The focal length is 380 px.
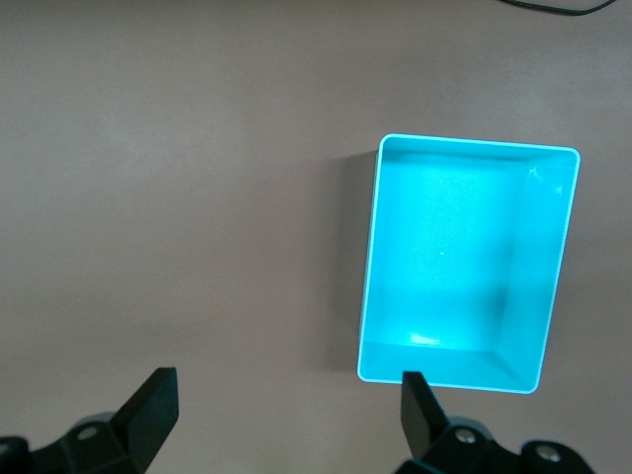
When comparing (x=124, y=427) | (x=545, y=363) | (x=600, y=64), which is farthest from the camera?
(x=545, y=363)

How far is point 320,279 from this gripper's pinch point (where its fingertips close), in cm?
42.4

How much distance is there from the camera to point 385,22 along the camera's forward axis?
525 millimetres

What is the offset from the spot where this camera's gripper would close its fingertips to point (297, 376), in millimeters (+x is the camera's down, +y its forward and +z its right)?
(163, 452, -22)

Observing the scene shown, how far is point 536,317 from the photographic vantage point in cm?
50.9

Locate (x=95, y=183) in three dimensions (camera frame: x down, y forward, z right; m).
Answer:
(-0.084, 0.572, -0.337)

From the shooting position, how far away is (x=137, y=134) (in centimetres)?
55.9

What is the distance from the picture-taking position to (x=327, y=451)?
0.637 m

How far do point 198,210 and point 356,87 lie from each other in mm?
293

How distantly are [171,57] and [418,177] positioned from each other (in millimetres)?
393

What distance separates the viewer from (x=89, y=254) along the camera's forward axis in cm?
59.1

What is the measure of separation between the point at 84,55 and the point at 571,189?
0.679 m

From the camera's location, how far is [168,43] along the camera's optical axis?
0.537 metres

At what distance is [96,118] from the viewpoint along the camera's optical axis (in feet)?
1.825

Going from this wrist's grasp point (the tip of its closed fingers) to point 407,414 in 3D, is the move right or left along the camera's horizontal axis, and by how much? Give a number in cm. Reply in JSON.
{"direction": "right", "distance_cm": 4.3}

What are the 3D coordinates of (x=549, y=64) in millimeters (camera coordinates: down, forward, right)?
(-243, 528, 323)

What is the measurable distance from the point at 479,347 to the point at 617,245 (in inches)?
10.05

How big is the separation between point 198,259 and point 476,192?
428 millimetres

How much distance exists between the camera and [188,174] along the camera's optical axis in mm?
566

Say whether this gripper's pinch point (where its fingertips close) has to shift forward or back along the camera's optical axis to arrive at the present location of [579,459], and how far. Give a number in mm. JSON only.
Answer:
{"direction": "back", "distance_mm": 69}

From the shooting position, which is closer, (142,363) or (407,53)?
(407,53)

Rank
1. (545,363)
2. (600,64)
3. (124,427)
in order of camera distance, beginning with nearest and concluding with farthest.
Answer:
1. (124,427)
2. (600,64)
3. (545,363)

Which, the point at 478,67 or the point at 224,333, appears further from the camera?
the point at 224,333

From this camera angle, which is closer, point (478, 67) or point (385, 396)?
point (478, 67)

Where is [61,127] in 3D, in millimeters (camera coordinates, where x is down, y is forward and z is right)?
(-164, 560, -380)

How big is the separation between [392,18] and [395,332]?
1.502 feet

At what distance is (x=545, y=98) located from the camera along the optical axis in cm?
53.6
